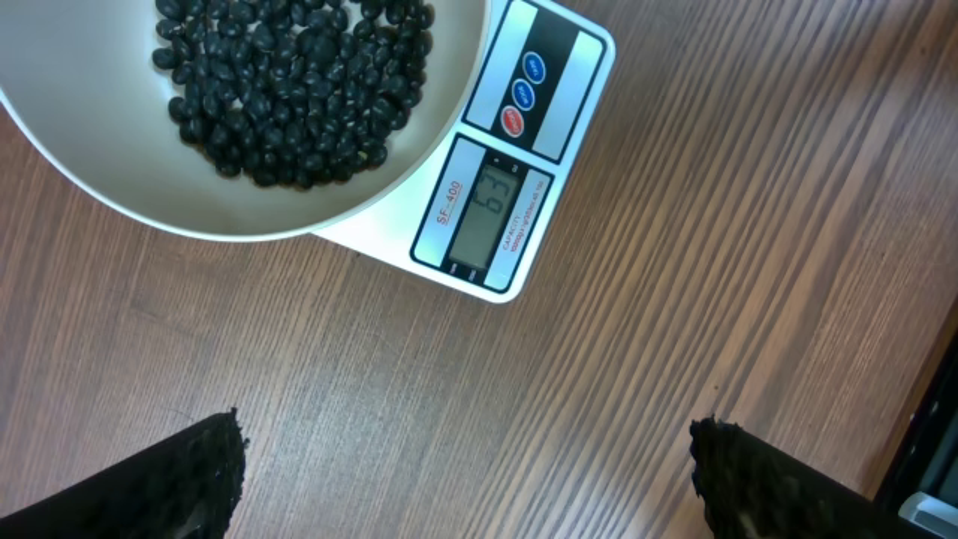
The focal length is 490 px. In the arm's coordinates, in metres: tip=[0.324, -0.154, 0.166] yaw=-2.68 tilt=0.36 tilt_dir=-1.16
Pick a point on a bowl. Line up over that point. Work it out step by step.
Bowl: pixel (87, 92)
Where the gripper would land: (473, 301)
Offset right in the image ≈ -0.149 m
Offset up in the image ≈ 0.092 m
Image right, in the arm's axes = (cos(yaw), sin(yaw)) = (cos(-2.68), sin(-2.68)) = (-0.895, -0.445)
Image up, in the arm's axes = (-sin(yaw), cos(yaw)) = (0.445, -0.895)
Move = offset right × image right + offset up × image up = -0.149 × (-0.895, -0.445) + 0.092 × (0.445, -0.895) = (0.174, -0.016) m
Goal = tip + move = (0.324, -0.154) + (0.174, -0.016) = (0.498, -0.170) m
Distance to move = √(0.174² + (-0.016)²) = 0.175 m
Lined up to begin with (within 0.02 m)? 0.175 ≥ 0.02, so no
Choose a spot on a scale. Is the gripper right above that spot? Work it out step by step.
Scale: pixel (457, 226)
Where the gripper would land: (473, 301)
Offset right in the image ≈ -0.009 m
Offset up in the image ≈ 0.042 m
Image right, in the arm's axes = (cos(yaw), sin(yaw)) = (cos(-2.68), sin(-2.68)) = (-0.895, -0.445)
Image up, in the arm's axes = (-sin(yaw), cos(yaw)) = (0.445, -0.895)
Move = offset right × image right + offset up × image up = -0.009 × (-0.895, -0.445) + 0.042 × (0.445, -0.895) = (0.027, -0.034) m
Goal = tip + move = (0.324, -0.154) + (0.027, -0.034) = (0.351, -0.188) m
Distance to move = √(0.027² + (-0.034)²) = 0.043 m
Lined up (within 0.02 m)? 0.043 ≥ 0.02, so no
